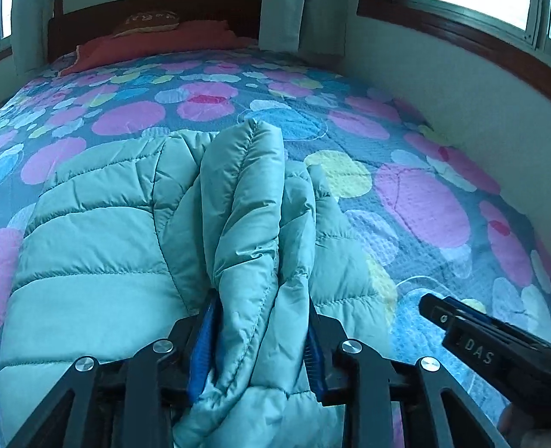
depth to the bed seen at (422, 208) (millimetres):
334
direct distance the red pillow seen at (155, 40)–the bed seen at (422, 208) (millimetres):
1382
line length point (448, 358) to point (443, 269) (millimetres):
108
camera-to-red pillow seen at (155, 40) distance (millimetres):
1001
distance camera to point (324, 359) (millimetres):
77
